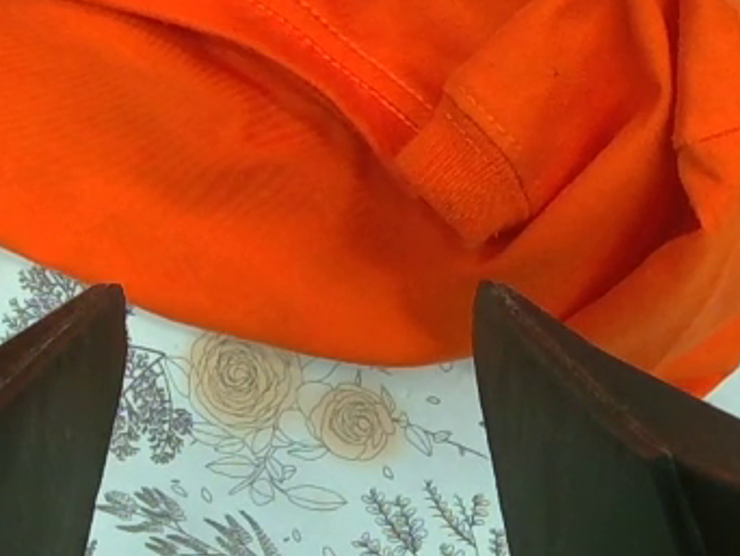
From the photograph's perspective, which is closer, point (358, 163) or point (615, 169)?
point (615, 169)

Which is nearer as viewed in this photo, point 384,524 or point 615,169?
point 615,169

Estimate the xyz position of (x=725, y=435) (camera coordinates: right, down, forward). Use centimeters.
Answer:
(3.4, 1.5, 8.6)

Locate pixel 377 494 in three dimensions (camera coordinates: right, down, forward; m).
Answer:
(0.002, 0.072, 0.296)

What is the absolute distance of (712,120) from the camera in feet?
0.574

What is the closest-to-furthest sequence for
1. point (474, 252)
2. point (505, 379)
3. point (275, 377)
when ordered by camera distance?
point (505, 379)
point (474, 252)
point (275, 377)

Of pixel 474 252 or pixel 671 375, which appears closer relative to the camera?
pixel 474 252

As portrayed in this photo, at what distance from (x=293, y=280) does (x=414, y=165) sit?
0.074 metres

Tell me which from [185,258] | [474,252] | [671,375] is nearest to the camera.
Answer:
[474,252]

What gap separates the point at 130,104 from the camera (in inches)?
9.84

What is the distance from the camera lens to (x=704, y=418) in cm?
9.2

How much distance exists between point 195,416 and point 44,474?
0.199 metres

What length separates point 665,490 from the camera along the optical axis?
7.5 cm

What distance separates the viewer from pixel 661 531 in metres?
0.076

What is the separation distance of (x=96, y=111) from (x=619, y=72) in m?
0.154

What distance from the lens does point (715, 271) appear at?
0.635ft

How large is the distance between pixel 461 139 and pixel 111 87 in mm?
114

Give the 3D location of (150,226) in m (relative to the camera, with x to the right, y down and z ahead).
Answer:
(-0.071, -0.017, 0.268)

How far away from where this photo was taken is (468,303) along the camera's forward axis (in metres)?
0.230

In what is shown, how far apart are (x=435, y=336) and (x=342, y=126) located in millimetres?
68

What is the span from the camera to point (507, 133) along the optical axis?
0.193m

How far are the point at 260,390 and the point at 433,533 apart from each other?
0.075 meters

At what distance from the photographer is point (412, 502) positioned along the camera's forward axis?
0.295 m
